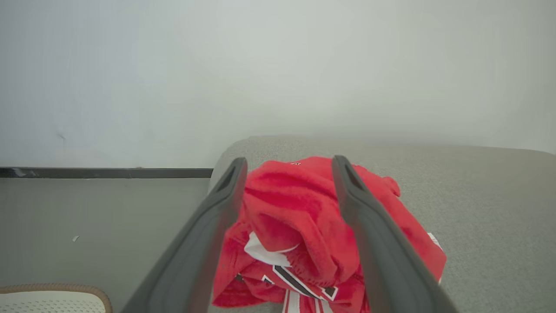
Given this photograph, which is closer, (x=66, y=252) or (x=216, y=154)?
(x=66, y=252)

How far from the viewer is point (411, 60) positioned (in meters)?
0.51

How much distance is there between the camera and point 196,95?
57.9 centimetres

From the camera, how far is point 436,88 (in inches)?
22.22

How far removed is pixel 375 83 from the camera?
55.9 centimetres

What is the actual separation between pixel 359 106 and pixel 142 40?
566 mm

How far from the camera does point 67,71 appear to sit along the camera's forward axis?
1.732 ft

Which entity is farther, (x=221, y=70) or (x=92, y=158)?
(x=92, y=158)

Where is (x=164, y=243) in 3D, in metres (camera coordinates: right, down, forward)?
(-0.287, 0.219, 0.540)

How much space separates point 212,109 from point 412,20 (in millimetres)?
523

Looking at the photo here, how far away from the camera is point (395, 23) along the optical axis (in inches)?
18.06

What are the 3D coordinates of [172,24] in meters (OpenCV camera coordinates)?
(-0.231, -0.287, 0.461)

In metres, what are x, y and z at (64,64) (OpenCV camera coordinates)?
(-0.537, -0.228, 0.514)

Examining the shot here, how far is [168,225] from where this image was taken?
0.58m

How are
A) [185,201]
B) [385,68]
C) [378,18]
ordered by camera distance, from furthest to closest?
[185,201] → [385,68] → [378,18]

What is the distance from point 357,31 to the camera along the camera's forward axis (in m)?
0.47

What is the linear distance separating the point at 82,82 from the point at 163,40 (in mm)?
270

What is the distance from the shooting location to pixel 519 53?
49.6cm

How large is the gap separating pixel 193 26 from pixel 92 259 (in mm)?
587

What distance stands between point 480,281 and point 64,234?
0.83 m

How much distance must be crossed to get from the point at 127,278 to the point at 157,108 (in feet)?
1.41

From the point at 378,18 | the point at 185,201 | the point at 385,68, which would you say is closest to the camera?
the point at 378,18
